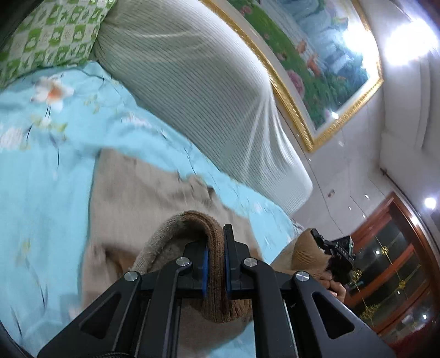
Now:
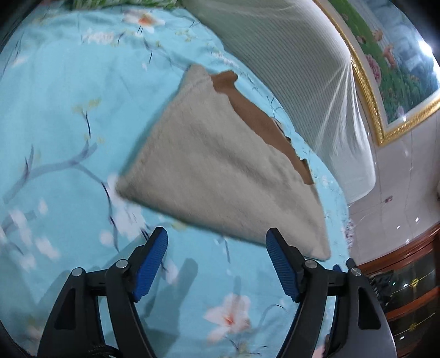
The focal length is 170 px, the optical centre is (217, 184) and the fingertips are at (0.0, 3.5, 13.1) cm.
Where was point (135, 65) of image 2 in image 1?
[46, 176]
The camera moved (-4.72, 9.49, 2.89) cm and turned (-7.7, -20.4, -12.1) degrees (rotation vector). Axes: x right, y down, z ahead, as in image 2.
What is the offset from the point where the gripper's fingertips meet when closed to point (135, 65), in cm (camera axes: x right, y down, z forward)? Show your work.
Match in image 1: (46, 176)
Lens distortion: too large to triangulate
Depth by eye ≈ 18.3 cm
Right of the camera ≈ -12.0 cm
Down from the camera ≈ -17.5 cm
From the fingertips = (right, down, depth) − fingertips = (-12.0, -17.5, 18.3) − (0.0, 3.5, 13.1) = (-12.0, -21.0, 5.2) cm
Would closing now pinch that exact spot? no
